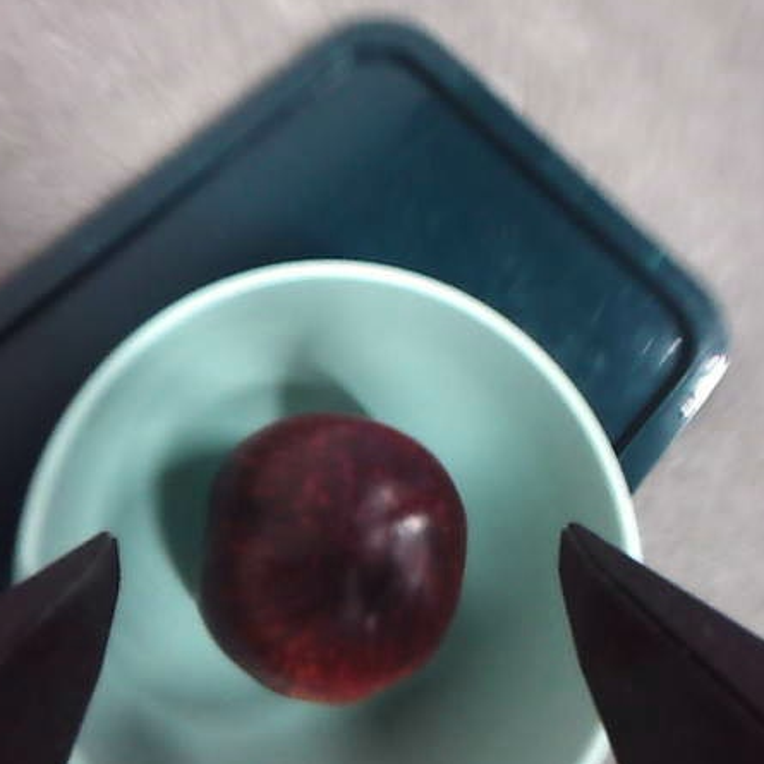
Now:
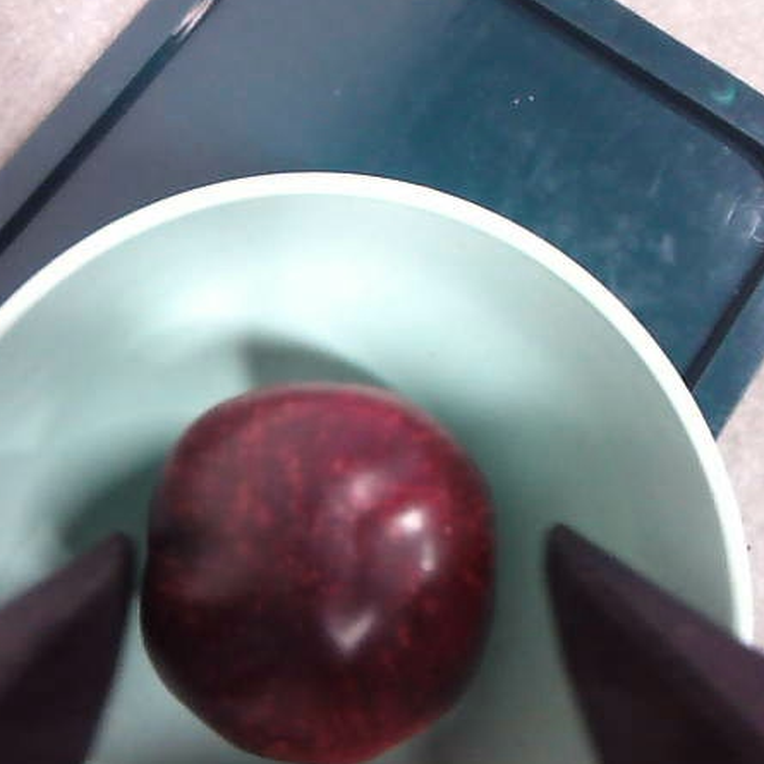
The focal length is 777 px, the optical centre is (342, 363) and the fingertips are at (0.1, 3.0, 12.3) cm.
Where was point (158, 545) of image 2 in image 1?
[232, 518]
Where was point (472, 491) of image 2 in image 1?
[459, 508]
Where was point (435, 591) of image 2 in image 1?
[433, 573]
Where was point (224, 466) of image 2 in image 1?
[293, 462]
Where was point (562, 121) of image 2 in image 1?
[535, 255]
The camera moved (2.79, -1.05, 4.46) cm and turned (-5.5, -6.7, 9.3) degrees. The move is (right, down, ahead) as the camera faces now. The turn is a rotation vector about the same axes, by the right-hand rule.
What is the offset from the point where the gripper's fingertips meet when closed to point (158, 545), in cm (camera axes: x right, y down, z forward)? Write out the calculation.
Match in image 1: (232, 518)
Lens distortion: small
Without the rotation = (232, 518) rotated by (5.5, 6.7, -9.3) degrees = (344, 449)
Parallax in x = 344 - 158 = 186 px
Pixels from centre = 344 - 342 = 2 px
Depth = (focal length * move right - pixels from centre * move ahead) / parallax = (777 * 2.79 - 2 * 4.46) / 186 = (2167.83 - 8.92) / 186 = 2158.91 / 186 = 11.6 cm
Right of the camera = (x - centre x) * depth / focal length = (158 - 342) * 11.6 / 777 = -2.7 cm
Down from the camera = (y - centre y) * depth / focal length = (545 - 363) * 11.6 / 777 = 2.7 cm
Offset = (right, down, depth) - fingertips = (-2.7, 2.7, 11.6) - (0.1, 3.0, 12.3) = (-2.8, -0.3, -0.7) cm
Between the fingers? maybe
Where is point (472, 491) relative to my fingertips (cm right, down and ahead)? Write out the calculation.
Match in image 1: (459, 508)
Lens distortion: small
Without the rotation = (459, 508) rotated by (5.5, 6.7, -9.3) degrees = (568, 407)
Parallax in x = 568 - 472 = 96 px
Pixels from centre = 568 - 342 = 226 px
Depth = (focal length * move right - pixels from centre * move ahead) / parallax = (777 * 2.79 - 226 * 4.46) / 96 = (2167.83 - 1007.96) / 96 = 1159.87 / 96 = 12.1 cm
Right of the camera = (x - centre x) * depth / focal length = (472 - 342) * 12.1 / 777 = 2.0 cm
Down from the camera = (y - centre y) * depth / focal length = (491 - 363) * 12.1 / 777 = 2.0 cm
Offset = (right, down, depth) - fingertips = (2.0, 2.0, 12.1) - (0.1, 3.0, 12.3) = (1.9, -1.0, -0.2) cm
Between the fingers? yes
